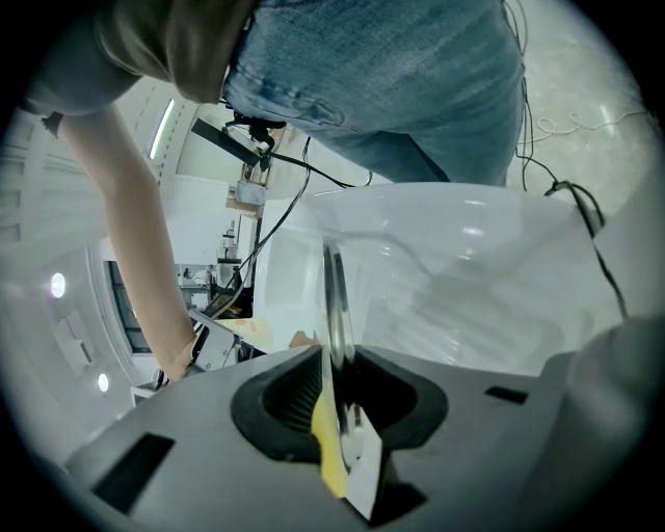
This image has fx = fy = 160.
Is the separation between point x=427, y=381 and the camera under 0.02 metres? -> No.
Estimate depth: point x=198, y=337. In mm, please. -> About 137 millimetres.
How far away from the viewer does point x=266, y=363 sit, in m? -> Close to 0.069 metres.
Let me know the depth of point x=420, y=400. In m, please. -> Around 0.041 metres.
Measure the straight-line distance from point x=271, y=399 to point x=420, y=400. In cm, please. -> Close to 5.7 centimetres.
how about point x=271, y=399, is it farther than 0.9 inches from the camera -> Yes.
